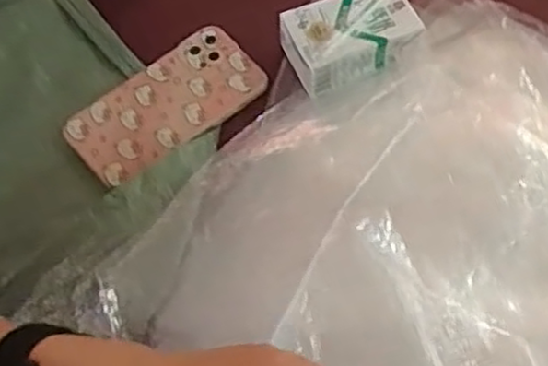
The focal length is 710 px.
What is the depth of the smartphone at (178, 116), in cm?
59.1
